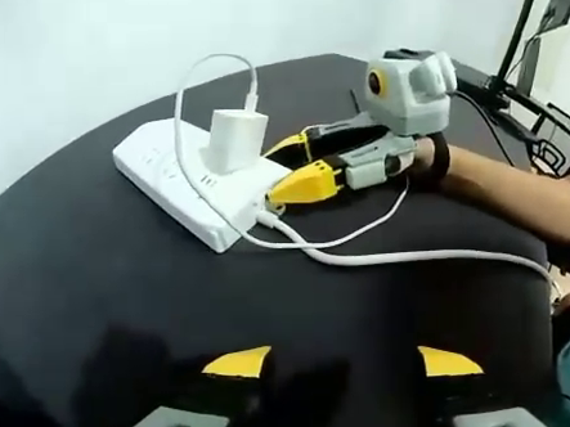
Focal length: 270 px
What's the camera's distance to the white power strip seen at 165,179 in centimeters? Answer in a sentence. Seen from the camera, the white power strip seen at 165,179 lies at a depth of 23.0 centimeters.
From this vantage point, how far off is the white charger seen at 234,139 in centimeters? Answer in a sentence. From where the picture was taken, the white charger seen at 234,139 is about 21.0 centimeters away.
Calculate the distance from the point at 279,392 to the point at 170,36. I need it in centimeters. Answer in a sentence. The distance of the point at 279,392 from the point at 170,36 is about 56.6 centimeters.
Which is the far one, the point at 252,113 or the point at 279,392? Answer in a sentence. Between the point at 252,113 and the point at 279,392, the more distant from the lens is the point at 252,113.
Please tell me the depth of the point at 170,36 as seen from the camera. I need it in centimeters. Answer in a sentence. Along the camera's viewing axis, the point at 170,36 is 41.0 centimeters out.
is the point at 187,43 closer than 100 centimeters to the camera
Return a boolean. true
